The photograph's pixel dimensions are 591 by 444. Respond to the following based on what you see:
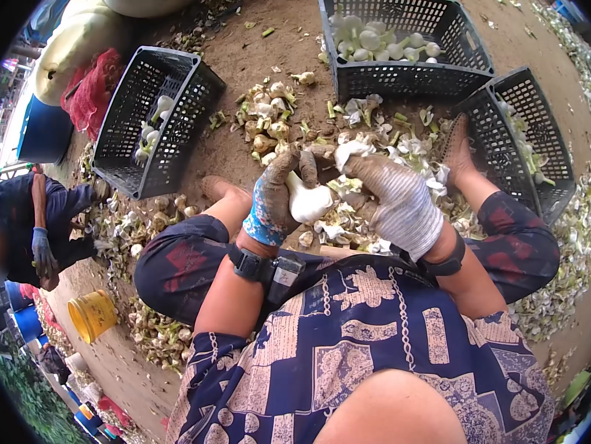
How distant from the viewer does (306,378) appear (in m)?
0.17

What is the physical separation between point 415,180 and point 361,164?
5.9 cm

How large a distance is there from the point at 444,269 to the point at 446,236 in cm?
4.0

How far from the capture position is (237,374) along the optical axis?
0.20 meters

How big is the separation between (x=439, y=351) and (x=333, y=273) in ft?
0.61

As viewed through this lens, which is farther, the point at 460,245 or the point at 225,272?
the point at 225,272

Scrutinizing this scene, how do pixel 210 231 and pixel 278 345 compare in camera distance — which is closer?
pixel 278 345

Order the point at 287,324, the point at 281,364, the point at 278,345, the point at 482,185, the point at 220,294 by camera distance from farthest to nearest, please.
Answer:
the point at 482,185 > the point at 220,294 > the point at 287,324 > the point at 278,345 > the point at 281,364

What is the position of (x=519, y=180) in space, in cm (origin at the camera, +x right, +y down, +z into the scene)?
(59.2, -11.4, 37.2)

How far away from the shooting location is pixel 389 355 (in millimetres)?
184

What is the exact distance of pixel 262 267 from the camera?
295 millimetres

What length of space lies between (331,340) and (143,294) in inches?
11.45

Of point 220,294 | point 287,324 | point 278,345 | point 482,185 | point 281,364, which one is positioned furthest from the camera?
point 482,185

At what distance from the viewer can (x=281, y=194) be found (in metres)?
0.26

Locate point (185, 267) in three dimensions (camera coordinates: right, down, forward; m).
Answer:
(-0.172, 0.070, 0.320)

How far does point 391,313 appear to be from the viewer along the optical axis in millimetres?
234

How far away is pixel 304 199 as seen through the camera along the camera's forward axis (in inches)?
10.18

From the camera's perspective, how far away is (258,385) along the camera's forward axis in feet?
0.58

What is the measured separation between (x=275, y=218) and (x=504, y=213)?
1.640 feet

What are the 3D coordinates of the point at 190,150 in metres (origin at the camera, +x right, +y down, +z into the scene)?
(-0.363, -0.246, 0.695)

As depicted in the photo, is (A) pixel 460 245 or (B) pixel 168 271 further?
(B) pixel 168 271

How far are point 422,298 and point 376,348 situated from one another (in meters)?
0.09

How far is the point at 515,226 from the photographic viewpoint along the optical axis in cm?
31.7
